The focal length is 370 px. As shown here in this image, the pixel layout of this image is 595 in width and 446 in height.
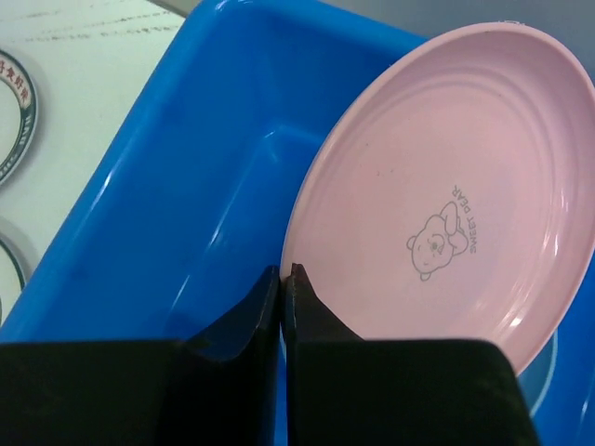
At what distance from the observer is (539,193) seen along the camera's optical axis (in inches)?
7.58

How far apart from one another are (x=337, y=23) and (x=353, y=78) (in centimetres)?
3.9

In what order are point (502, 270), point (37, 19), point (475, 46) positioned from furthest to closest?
point (37, 19)
point (502, 270)
point (475, 46)

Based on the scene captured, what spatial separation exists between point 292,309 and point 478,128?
130 mm

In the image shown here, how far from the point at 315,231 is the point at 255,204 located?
0.17m

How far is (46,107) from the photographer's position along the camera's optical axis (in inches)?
14.34

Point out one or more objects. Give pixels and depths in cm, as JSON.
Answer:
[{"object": "pink plate", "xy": [446, 204], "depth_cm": 17.6}]

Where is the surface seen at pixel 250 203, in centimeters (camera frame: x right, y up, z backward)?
(-4.2, 1.9, -32.0)

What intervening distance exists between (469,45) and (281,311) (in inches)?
4.86

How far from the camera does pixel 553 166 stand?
0.19 m

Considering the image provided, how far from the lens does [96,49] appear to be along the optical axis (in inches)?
14.84

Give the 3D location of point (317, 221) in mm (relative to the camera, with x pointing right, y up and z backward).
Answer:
(7, 2, -151)

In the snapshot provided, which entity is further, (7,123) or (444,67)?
(7,123)

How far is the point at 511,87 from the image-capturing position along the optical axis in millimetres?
163

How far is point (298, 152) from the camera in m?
0.33

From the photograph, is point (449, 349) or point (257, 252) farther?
point (257, 252)

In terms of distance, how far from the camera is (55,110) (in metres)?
0.36

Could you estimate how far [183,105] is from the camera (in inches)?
9.26
